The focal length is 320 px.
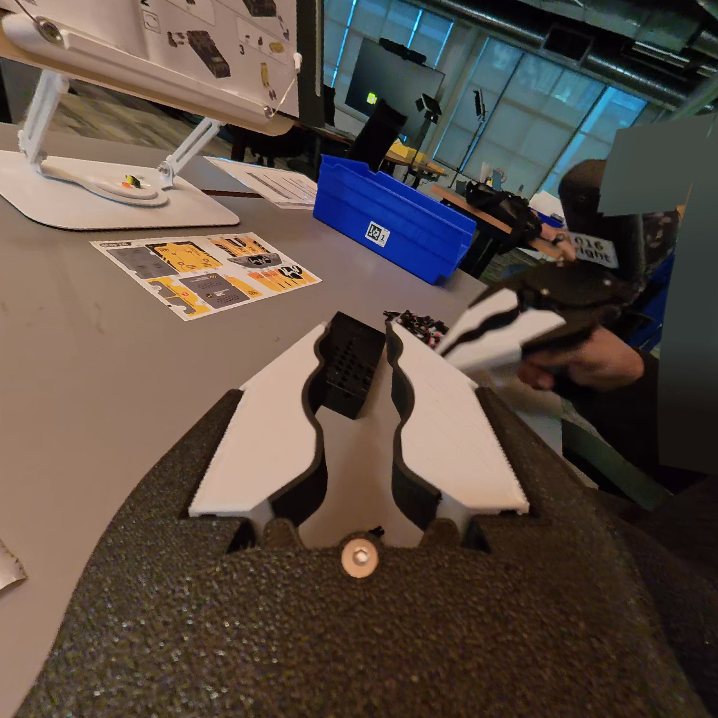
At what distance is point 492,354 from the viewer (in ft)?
0.776

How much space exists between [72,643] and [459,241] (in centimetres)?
55.3

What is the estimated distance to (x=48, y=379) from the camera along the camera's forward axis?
18.0cm

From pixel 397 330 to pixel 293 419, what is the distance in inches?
2.34

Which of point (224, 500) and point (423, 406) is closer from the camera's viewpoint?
point (224, 500)

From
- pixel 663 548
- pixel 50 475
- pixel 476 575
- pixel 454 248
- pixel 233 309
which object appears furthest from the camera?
pixel 454 248

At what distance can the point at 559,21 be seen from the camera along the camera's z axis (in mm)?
4052

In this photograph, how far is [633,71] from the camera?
4037 millimetres

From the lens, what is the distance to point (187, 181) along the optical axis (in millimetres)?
491

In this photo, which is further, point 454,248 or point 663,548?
point 454,248

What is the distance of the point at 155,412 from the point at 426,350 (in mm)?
169

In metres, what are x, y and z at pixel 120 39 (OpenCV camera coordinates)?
(-0.180, -0.241, 0.239)

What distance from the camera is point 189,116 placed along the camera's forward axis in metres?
3.744

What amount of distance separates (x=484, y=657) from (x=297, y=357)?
8.7cm

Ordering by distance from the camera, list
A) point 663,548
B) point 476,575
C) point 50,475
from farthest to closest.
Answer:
point 663,548, point 50,475, point 476,575

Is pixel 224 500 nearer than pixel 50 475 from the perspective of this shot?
Yes

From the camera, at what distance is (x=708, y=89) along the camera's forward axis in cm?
331.4

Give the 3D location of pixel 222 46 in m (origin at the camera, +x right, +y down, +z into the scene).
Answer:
(-0.130, -0.300, 0.303)

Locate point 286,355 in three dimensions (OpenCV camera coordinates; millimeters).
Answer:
(-25, -1, 110)

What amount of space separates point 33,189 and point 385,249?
1.473ft

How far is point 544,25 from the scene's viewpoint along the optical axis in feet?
13.653

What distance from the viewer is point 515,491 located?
0.066 m

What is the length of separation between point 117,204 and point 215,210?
0.390ft
